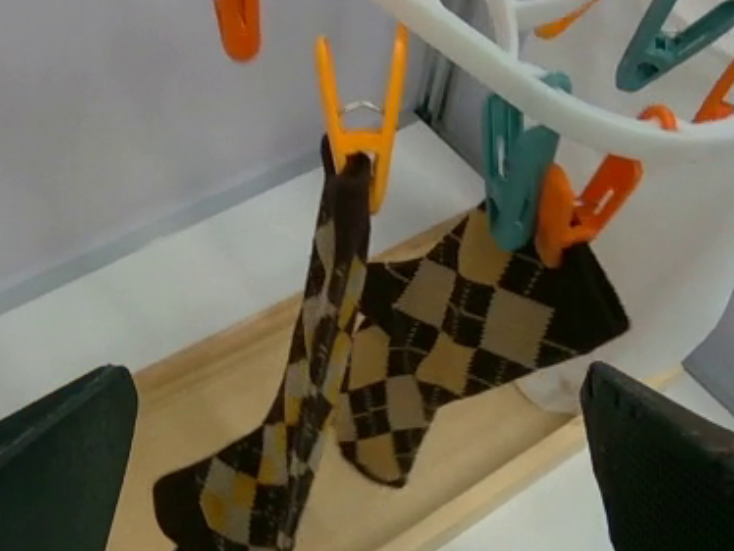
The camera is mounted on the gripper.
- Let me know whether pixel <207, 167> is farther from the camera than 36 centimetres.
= Yes.
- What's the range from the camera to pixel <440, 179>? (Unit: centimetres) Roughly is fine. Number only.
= 85
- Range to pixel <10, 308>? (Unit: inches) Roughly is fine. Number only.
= 27
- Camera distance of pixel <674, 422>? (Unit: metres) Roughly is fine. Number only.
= 0.11
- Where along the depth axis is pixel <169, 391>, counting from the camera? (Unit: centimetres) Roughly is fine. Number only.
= 64
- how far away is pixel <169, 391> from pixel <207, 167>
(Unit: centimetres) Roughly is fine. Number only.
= 25
